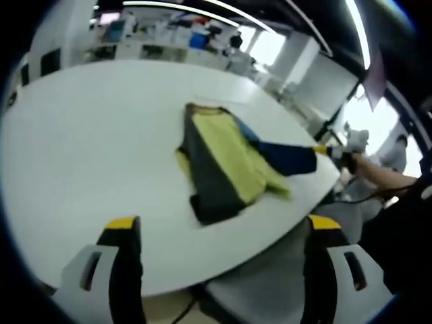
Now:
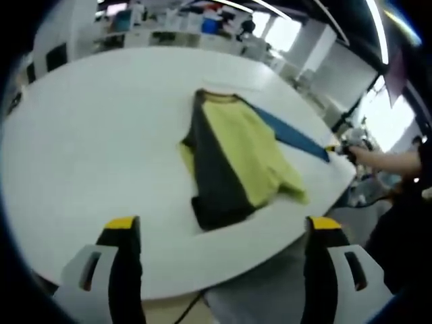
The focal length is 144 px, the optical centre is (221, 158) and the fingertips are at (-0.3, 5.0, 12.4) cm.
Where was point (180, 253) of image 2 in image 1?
[181, 247]
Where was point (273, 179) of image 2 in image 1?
[261, 180]
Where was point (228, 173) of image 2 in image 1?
[220, 175]
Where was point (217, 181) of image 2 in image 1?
[211, 182]
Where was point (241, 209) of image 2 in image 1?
[234, 206]
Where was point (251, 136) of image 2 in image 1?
[238, 144]
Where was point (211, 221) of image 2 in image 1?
[208, 216]
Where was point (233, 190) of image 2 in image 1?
[226, 189]
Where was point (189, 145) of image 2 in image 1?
[184, 152]
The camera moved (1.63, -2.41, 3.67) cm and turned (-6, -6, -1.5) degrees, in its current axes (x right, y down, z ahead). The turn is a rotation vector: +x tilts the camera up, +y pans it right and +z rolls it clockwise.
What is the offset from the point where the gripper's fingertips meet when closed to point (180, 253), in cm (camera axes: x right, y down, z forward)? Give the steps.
In image 1: (181, 247)
Lens distortion: too large to triangulate
Depth by eye ≈ 18.4 cm
Right of the camera ≈ -6.5 cm
Down from the camera ≈ 15.0 cm
Offset = (right, down, depth) − fingertips = (-6.5, 15.0, 18.4) − (-0.3, 5.0, 12.4) = (-6.2, 10.0, 6.0) cm
Is that point where the fingertips would close? no
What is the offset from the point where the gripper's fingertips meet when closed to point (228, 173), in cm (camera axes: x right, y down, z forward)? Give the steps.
In image 1: (220, 175)
Lens distortion: small
Without the rotation = (220, 175) rotated by (6, 6, 1.5) degrees = (235, 160)
Disparity in y = 160 − 173 = -13 px
Pixels from centre = 160 − 158 = 2 px
Depth = (focal length × move down − pixels from centre × move ahead) / disparity = (144 × (-2.41) − 2 × 3.67) / (-13) = (-347.04 − 7.34) / (-13) = -354.38 / (-13) = 27.3 cm
Right of the camera = (x − centre x) × depth / focal length = (228 − 221) × 27.3 / 144 = 1.3 cm
Down from the camera = (y − centre y) × depth / focal length = (173 − 158) × 27.3 / 144 = 2.8 cm
Offset = (right, down, depth) − fingertips = (1.3, 2.8, 27.3) − (-0.3, 5.0, 12.4) = (1.6, -2.2, 14.9) cm
Is that point where the fingertips would close? no
